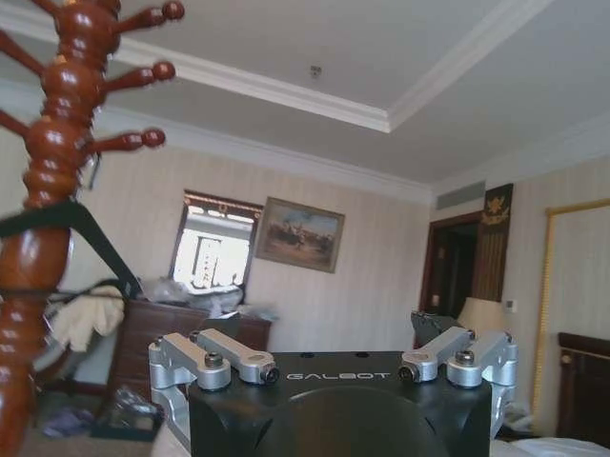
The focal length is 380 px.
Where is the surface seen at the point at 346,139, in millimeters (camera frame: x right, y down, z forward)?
(343, -822, 3284)

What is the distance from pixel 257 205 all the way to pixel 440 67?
2.05 m

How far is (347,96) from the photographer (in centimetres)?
279.5

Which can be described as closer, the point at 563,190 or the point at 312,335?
the point at 563,190

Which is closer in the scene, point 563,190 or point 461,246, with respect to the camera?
point 563,190

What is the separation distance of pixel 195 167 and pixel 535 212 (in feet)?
9.55

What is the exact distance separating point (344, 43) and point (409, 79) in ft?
1.73

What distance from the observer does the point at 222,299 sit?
10.140ft

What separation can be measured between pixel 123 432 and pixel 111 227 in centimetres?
173.2

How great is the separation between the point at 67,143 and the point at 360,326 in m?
3.58

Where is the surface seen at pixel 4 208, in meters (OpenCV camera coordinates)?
(-2.614, -0.218, 3.206)

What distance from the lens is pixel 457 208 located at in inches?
143.12

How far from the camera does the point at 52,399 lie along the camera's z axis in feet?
9.69

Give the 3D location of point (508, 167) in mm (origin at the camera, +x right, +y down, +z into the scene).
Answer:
(1635, -539, 3033)

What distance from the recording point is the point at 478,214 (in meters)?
3.29

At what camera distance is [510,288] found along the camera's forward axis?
2765 millimetres

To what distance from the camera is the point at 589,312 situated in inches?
84.38

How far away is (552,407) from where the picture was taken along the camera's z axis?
2235 mm

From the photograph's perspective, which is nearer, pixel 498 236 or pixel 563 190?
pixel 563 190

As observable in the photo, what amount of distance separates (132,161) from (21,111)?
3.364 feet

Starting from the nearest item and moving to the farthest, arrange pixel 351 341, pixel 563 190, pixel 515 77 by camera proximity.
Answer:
1. pixel 515 77
2. pixel 563 190
3. pixel 351 341

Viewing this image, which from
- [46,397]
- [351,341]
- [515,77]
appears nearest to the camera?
[515,77]

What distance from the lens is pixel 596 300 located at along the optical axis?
2.12 metres
